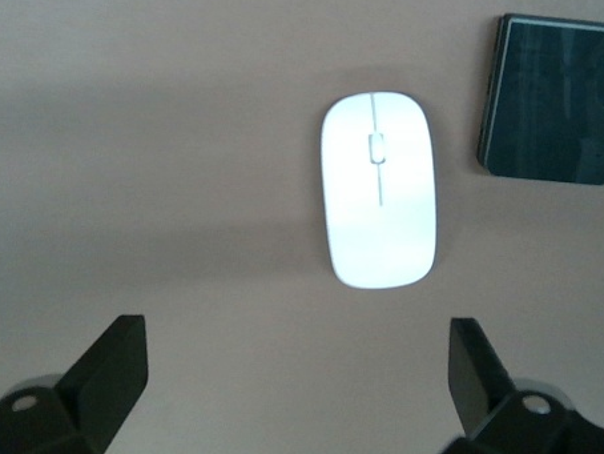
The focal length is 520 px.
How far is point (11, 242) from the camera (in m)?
0.309
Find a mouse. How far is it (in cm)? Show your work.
Pixel: (374, 137)
Endpoints: (373, 92), (384, 288)
Apparent span = sqrt((384 - 373)^2 + (288 - 92)^2) = 196 px
True span ≈ 11.6 cm
Distance from the camera = focal length * true span / apparent span = 520 * 11.6 / 196 = 30.8 cm
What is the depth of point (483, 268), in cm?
31.2
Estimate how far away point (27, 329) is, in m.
0.324
